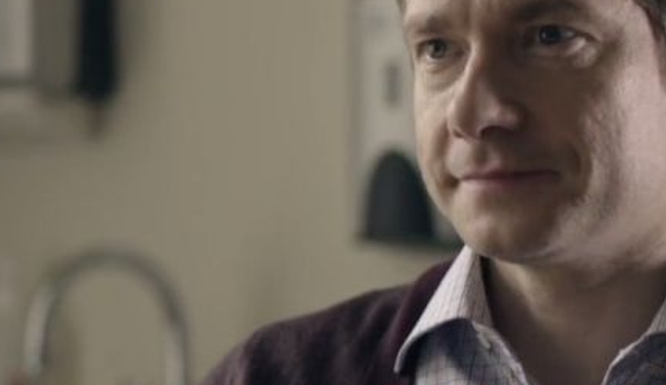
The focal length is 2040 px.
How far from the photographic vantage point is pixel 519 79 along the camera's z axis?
117 cm

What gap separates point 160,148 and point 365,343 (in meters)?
0.90

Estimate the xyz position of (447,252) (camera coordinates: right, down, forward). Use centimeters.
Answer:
(11, 6, 192)

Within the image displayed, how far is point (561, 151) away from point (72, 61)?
112cm

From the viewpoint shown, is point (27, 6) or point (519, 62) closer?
point (519, 62)

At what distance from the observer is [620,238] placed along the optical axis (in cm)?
120

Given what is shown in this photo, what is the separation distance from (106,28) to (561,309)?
3.55ft

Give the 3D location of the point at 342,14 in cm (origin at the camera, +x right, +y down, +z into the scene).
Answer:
(1, -18, 204)

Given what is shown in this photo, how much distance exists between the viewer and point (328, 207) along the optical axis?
205 centimetres

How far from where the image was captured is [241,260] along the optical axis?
7.00ft

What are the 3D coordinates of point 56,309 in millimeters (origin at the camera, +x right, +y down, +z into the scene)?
(-299, 127, 2196)

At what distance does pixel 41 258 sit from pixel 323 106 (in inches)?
17.2

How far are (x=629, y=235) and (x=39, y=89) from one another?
110cm

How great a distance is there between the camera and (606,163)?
1.18 metres

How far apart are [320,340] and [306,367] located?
0.03 m

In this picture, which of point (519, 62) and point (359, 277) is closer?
point (519, 62)

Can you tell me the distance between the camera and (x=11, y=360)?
226cm

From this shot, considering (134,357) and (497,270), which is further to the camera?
(134,357)

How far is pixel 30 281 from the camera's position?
7.60ft

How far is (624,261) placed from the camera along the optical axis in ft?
4.02

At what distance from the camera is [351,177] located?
2013 mm
